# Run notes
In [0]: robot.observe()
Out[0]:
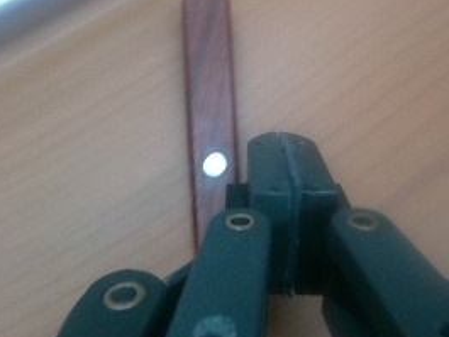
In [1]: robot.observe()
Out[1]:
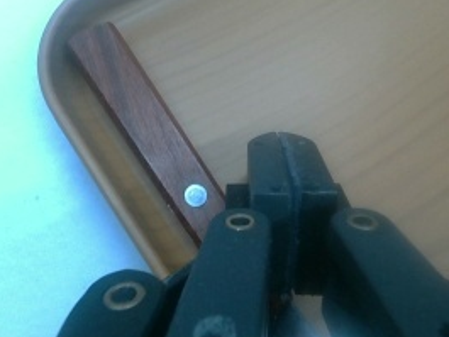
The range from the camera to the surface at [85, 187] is eleven centimetres.
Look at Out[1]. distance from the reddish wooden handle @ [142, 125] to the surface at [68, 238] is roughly four centimetres
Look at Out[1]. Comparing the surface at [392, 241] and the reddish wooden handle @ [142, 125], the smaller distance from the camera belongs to the surface at [392, 241].
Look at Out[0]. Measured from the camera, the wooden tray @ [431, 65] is fourteen centimetres away.
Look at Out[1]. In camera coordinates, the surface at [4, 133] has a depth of twelve centimetres.
